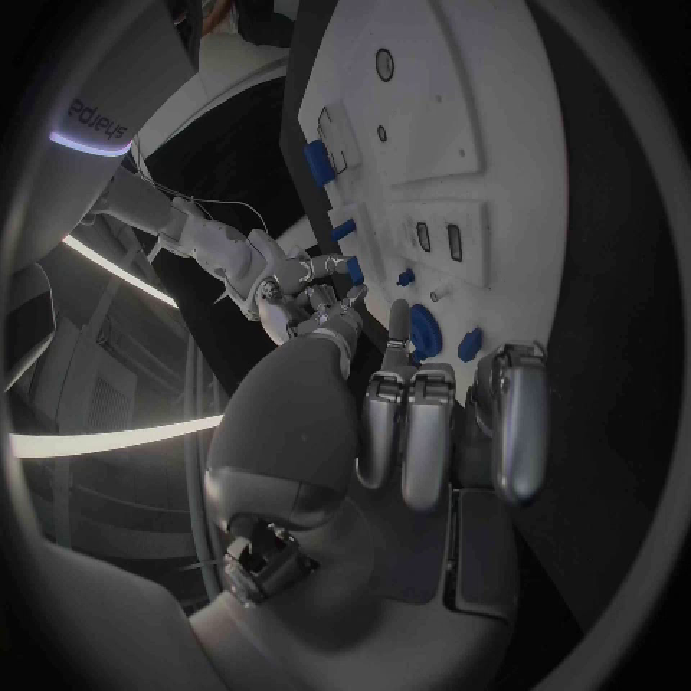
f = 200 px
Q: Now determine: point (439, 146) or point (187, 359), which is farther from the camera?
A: point (187, 359)
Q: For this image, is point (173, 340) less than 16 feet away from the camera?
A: yes
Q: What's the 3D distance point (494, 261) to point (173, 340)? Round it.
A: 14 feet
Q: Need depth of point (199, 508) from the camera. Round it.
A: 5 feet
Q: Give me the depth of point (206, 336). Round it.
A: 5 feet
